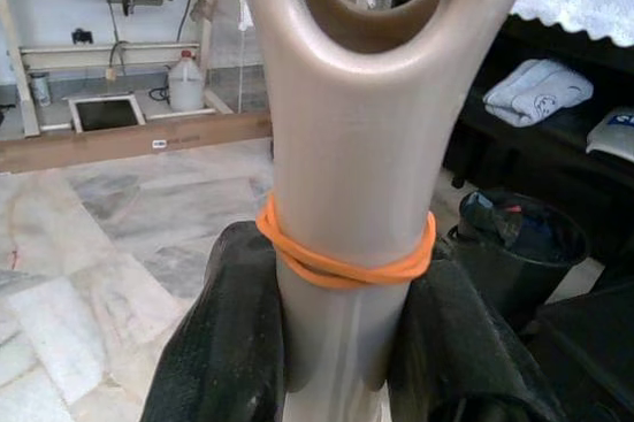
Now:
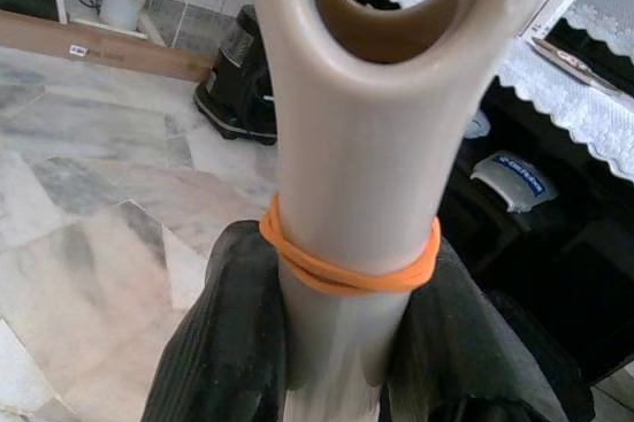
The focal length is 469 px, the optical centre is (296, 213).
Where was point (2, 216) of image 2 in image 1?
[129, 317]
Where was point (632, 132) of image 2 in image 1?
out of view
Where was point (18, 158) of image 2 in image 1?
[131, 258]
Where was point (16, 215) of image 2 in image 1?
[140, 313]
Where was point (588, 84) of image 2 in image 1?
out of view
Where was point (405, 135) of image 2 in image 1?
moved
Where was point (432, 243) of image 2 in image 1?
on the gripper
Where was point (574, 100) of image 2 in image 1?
out of view
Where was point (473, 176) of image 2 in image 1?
[589, 148]
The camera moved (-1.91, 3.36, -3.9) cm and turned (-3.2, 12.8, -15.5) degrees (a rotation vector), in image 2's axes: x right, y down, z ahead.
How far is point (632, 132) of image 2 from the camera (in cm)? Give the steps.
Match in image 1: out of view, so can't triangulate
Depth by eye ~ 102.7 cm
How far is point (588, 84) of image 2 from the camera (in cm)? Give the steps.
Match in image 1: out of view, so can't triangulate
Depth by eye ~ 108.9 cm
